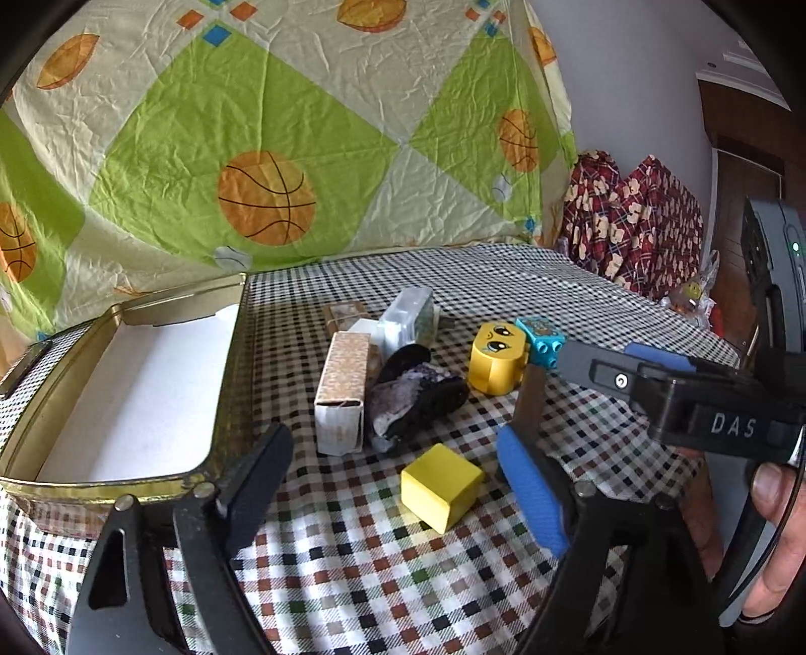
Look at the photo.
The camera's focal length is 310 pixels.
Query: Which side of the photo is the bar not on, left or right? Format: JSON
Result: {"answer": "left"}
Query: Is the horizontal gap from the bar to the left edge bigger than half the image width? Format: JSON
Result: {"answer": "yes"}
